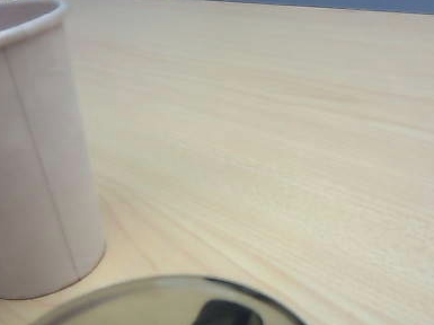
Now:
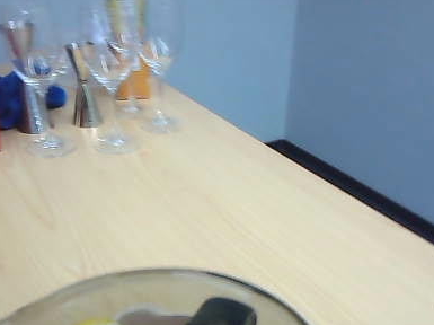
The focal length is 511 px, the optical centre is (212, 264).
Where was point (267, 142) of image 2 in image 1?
hidden
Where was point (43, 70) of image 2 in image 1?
out of view
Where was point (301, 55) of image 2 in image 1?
out of view
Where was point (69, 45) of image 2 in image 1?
out of view
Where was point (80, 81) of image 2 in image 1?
out of view
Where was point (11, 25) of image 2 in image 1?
out of view
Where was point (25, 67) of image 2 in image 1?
out of view
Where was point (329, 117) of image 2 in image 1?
hidden
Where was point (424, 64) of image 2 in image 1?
out of view
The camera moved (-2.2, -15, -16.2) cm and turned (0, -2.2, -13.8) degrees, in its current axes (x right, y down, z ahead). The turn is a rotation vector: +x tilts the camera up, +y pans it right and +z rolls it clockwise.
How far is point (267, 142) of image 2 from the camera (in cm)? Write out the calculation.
In image 1: hidden, so can't triangulate
Depth ≈ 254.3 cm
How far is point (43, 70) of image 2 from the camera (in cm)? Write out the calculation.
In image 1: out of view, so can't triangulate
Depth ≈ 76.7 cm
